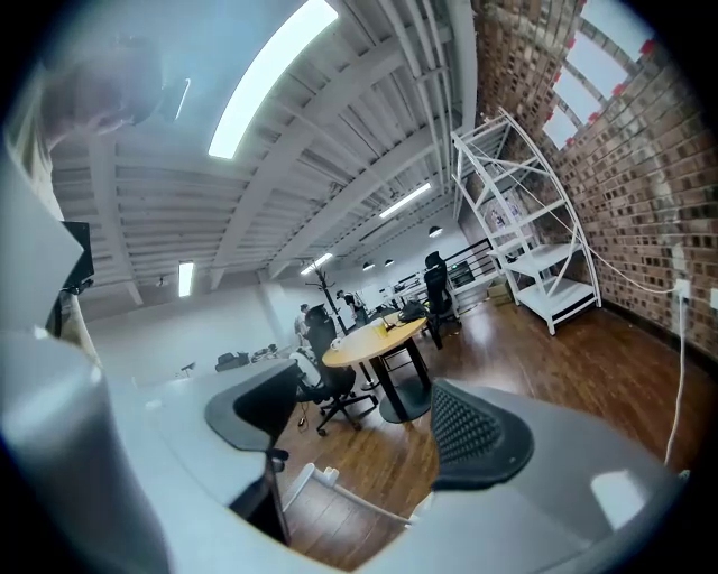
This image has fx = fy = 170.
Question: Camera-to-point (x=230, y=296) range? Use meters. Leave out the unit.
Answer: 3.61

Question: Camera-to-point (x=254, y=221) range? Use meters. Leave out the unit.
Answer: 2.51

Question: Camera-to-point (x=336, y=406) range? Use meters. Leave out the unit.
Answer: 1.42

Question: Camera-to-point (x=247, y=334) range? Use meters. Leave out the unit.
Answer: 3.58

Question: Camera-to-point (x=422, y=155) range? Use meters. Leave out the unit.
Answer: 2.23

